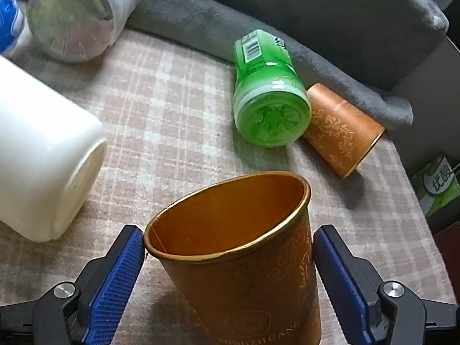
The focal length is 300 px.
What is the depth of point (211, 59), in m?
0.32
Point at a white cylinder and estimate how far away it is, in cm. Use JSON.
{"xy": [9, 140], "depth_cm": 9.8}
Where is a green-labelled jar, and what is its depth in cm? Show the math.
Location: (272, 110)
Edge pixels: (235, 88), (304, 88)
Apparent size = 304 − 235 = 69 px
Real size ≈ 5.8 cm
Distance = focal length × real size / apparent size = 300 × 5.8 / 69 = 25.2 cm
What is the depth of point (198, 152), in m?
0.23
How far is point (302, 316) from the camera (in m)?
0.11
